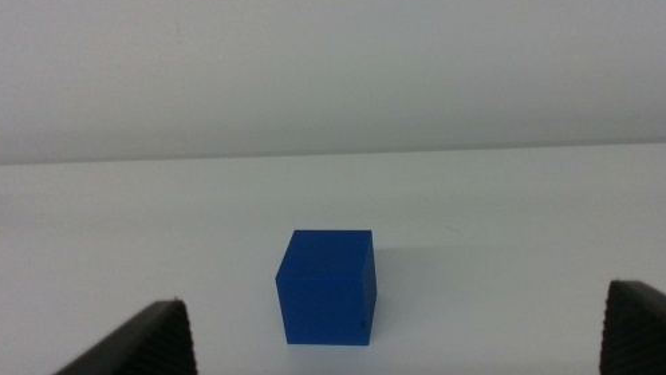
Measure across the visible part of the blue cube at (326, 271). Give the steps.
Actual span ~ 6.8 cm
Endpoints: (326, 231), (326, 344)
Span in pixels = 344 - 231 = 113 px
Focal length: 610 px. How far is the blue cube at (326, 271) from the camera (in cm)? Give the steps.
Distance = focal length * actual span / span in pixels = 610 * 6.8 / 113 = 36.7 cm
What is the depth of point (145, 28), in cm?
60.2
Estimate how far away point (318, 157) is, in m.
0.590
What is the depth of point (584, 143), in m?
0.657
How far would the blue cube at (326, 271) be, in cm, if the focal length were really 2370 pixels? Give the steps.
Distance = focal length * actual span / span in pixels = 2370 * 6.8 / 113 = 142.6 cm
